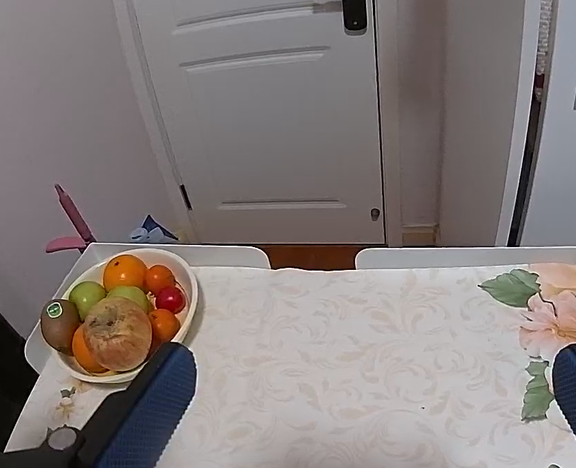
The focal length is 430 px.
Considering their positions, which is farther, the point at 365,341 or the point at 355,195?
the point at 355,195

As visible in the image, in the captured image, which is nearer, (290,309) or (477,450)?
(477,450)

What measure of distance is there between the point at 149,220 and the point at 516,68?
132.6 centimetres

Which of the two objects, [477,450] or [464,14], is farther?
[464,14]

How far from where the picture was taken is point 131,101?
1331 millimetres

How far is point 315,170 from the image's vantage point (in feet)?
4.710

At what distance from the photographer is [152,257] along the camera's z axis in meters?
0.529

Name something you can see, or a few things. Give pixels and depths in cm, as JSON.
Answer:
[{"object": "white door", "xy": [246, 33], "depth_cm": 116.8}, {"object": "floral cloth", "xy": [371, 378], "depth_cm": 37.6}]

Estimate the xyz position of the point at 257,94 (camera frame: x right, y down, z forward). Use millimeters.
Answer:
(-106, -438, 1290)

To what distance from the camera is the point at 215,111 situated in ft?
4.460

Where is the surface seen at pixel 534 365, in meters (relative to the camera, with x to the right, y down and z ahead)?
(0.230, 0.129, 0.340)

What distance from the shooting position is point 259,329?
445 mm

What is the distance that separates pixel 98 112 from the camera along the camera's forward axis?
1172 mm

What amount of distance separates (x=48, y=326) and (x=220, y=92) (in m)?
1.058

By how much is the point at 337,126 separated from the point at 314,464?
1.131 metres

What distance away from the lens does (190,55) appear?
124.5 centimetres

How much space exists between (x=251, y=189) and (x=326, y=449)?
1275 mm

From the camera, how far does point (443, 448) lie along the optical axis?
12.01 inches
